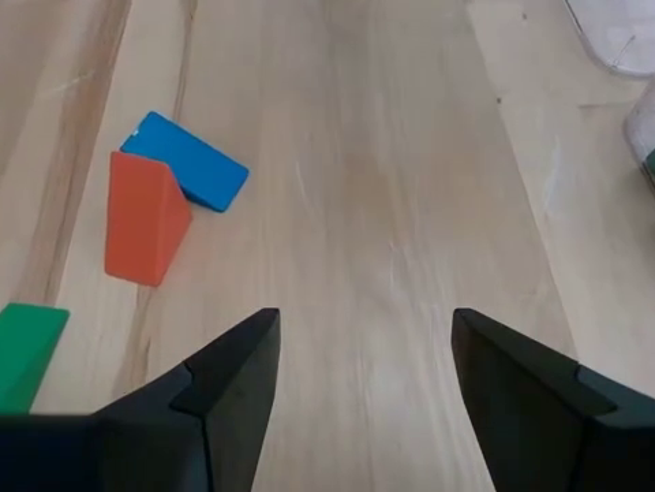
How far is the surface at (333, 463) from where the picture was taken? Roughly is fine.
roughly 170 mm
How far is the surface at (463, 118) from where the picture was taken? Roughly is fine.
roughly 254 mm
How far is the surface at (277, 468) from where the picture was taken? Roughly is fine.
roughly 170 mm
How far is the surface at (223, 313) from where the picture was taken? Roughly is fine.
roughly 200 mm
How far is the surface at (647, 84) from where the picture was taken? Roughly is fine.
roughly 266 mm
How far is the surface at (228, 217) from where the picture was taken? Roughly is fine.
roughly 224 mm
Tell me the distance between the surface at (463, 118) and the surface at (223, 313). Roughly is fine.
roughly 170 mm
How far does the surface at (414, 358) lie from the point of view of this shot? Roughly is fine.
roughly 189 mm
